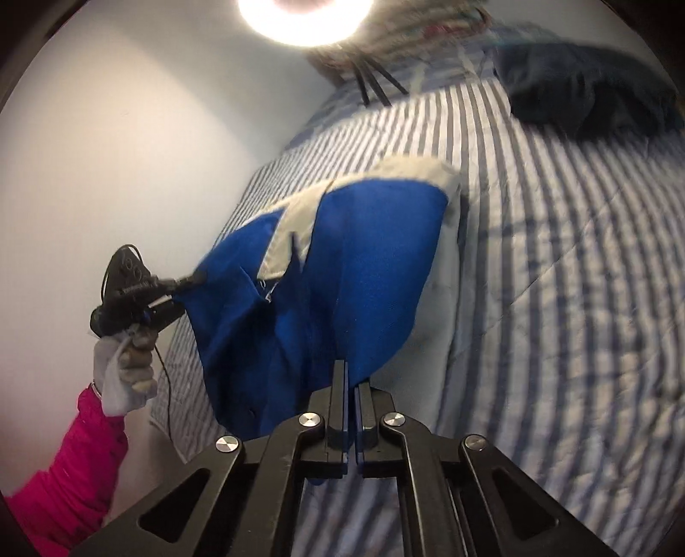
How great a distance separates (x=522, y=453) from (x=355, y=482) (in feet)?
0.410

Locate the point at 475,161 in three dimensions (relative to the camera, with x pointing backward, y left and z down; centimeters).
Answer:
(-25.6, -15.6, -15.9)

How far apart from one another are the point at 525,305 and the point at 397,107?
49.2 cm

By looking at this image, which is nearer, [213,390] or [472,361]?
[472,361]

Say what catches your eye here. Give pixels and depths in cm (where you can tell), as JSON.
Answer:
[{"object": "dark navy garment", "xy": [587, 92]}, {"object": "grey-and-white striped quilt", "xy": [556, 266], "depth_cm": 15.6}]

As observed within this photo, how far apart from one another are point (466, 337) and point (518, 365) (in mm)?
46

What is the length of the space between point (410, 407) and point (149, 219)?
0.762 metres

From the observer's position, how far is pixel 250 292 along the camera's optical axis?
10.47 inches

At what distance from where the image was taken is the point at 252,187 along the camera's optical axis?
0.675 m

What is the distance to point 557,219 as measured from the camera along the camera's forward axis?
16.8 cm

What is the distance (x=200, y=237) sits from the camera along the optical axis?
2.264 feet

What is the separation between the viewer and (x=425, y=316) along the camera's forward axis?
0.614 feet

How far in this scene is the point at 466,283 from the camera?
0.652ft

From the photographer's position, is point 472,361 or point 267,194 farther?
point 267,194

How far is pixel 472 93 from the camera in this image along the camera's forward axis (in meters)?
0.329

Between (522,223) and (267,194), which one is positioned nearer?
(522,223)

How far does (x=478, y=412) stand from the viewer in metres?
0.149

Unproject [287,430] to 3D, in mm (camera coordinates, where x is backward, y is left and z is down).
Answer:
(-72, 17, 41)
